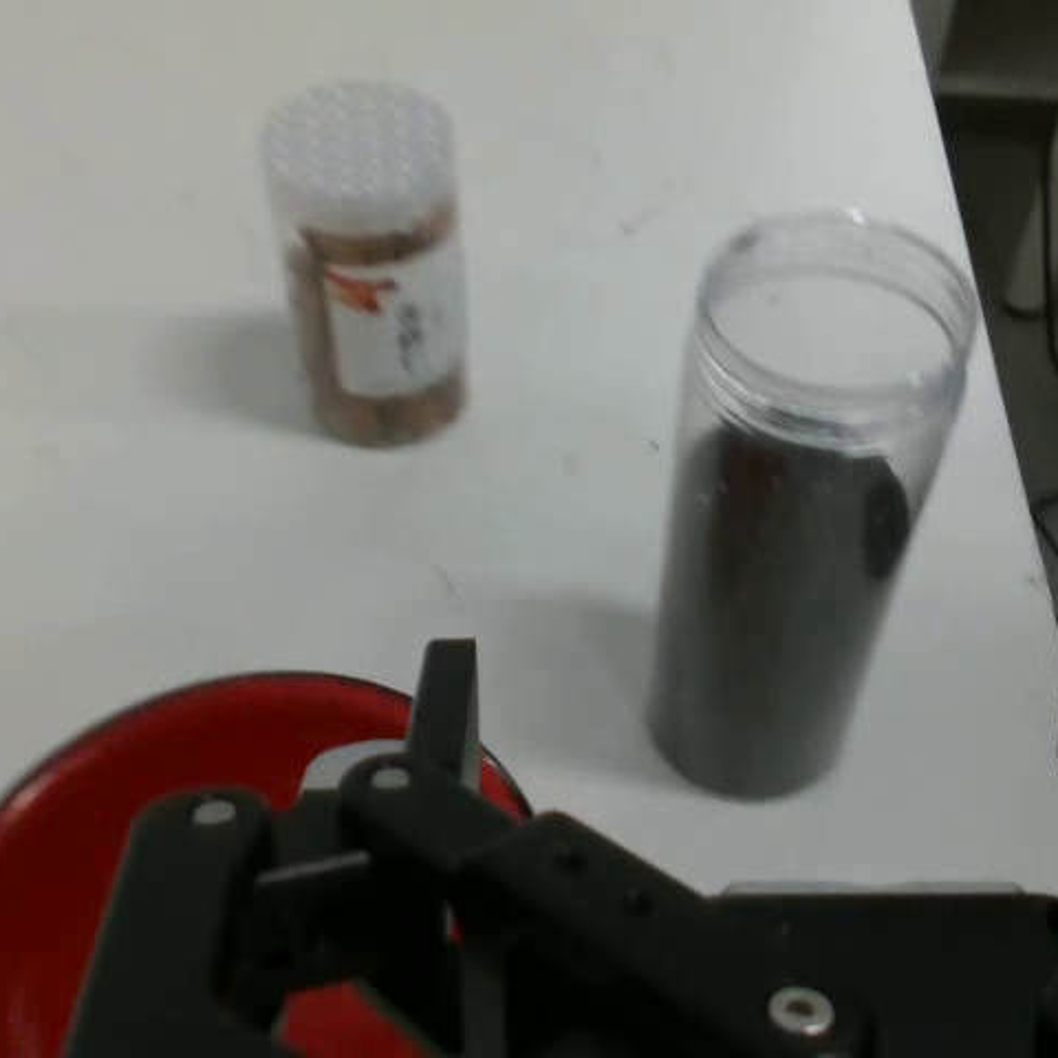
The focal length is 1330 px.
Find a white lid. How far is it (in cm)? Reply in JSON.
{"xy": [360, 153], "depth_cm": 42.7}
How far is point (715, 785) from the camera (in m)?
0.409
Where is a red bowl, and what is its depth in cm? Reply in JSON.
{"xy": [16, 913], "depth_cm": 34.5}
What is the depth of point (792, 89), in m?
0.657
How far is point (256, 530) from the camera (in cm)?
47.8
